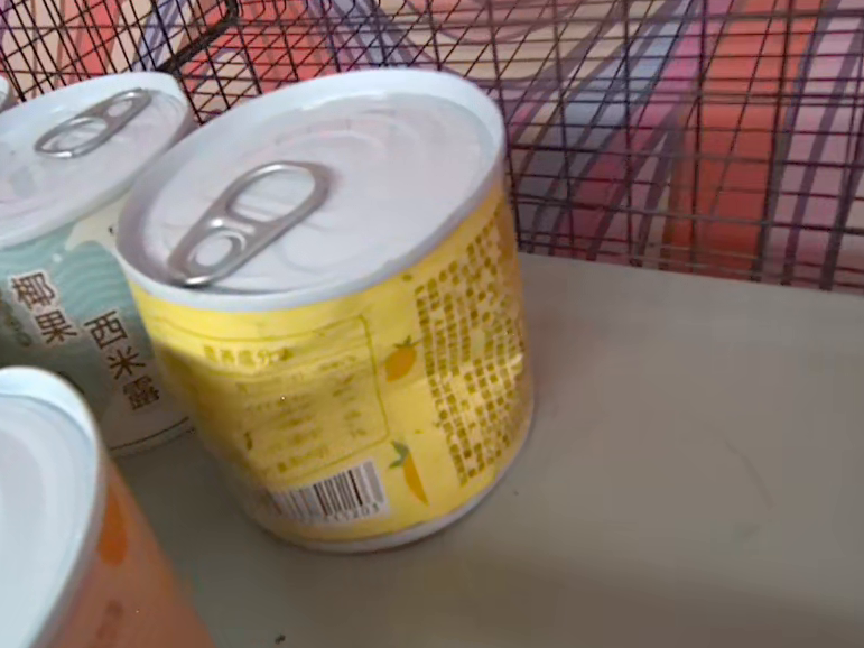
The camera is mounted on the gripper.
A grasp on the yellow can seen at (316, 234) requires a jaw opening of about 6.6 centimetres.
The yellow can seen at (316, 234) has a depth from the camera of 12.8 centimetres.
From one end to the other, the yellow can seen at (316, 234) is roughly 9.5 centimetres.
